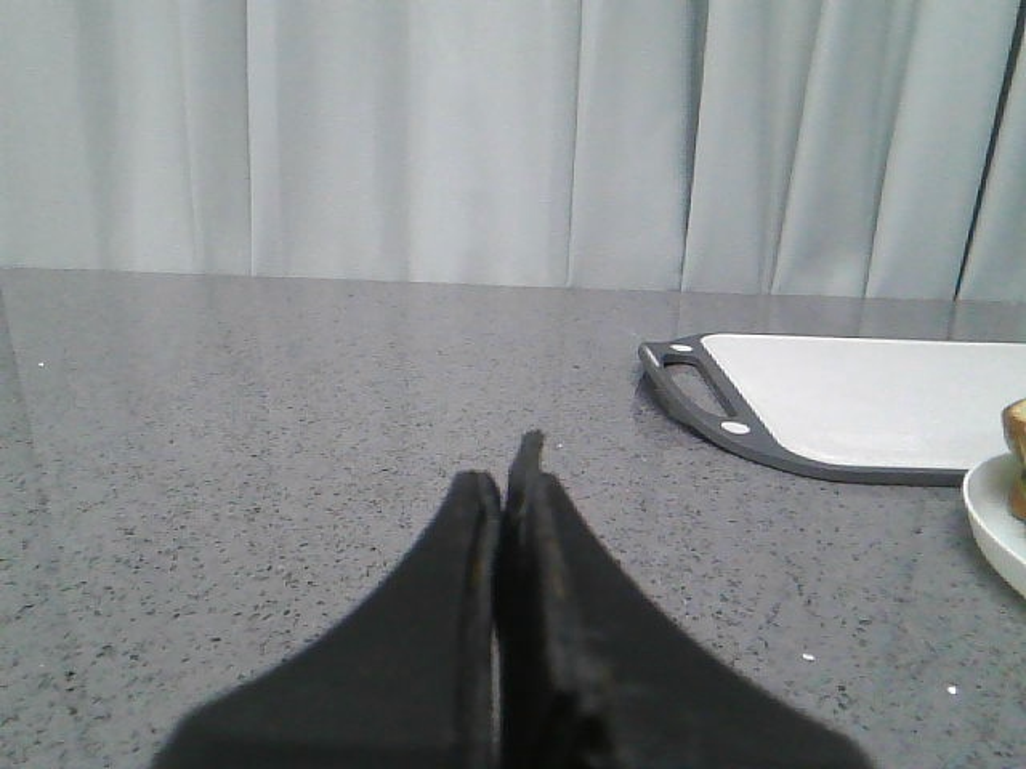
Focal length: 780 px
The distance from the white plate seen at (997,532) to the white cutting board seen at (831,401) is 6.0 inches.
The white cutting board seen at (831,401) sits 19.0 inches from the camera.
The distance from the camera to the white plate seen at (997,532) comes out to 13.3 inches.
